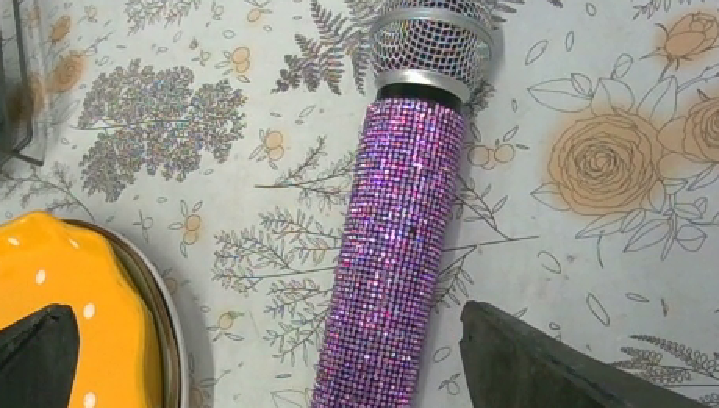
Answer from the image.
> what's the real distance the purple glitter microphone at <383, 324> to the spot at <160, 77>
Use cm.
22.3 centimeters.
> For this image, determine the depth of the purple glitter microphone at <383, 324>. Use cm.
25.0 centimeters.
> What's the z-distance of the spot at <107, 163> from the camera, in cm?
38.8 centimeters.
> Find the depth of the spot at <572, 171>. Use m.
0.277 meters.
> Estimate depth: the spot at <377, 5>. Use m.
0.341 meters.
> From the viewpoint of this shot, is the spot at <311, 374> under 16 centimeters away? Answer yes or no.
No.
